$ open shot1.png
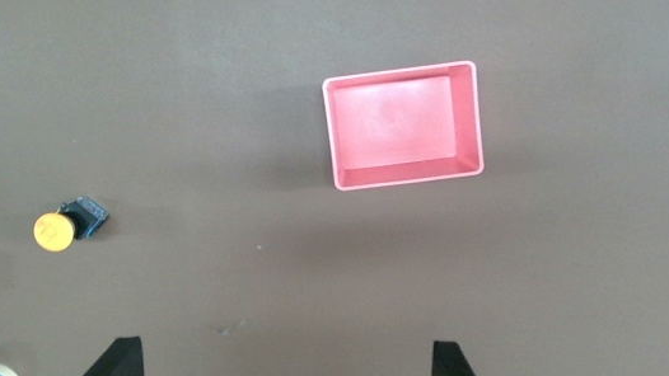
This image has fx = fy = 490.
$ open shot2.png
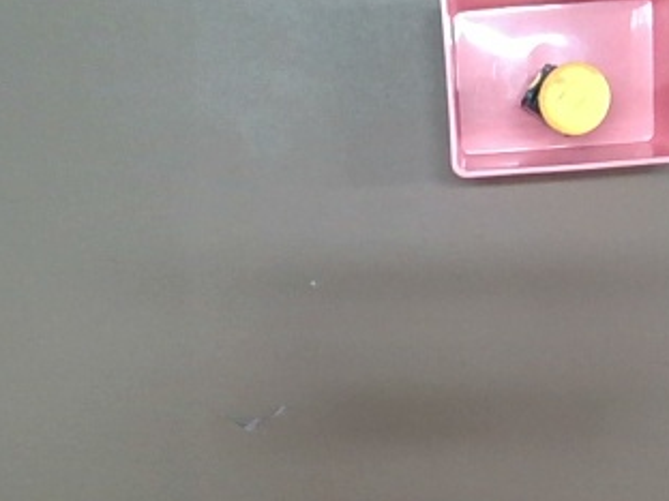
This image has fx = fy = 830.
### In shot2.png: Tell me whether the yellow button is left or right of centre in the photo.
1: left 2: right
2: right

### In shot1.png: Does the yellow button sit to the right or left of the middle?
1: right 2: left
2: left

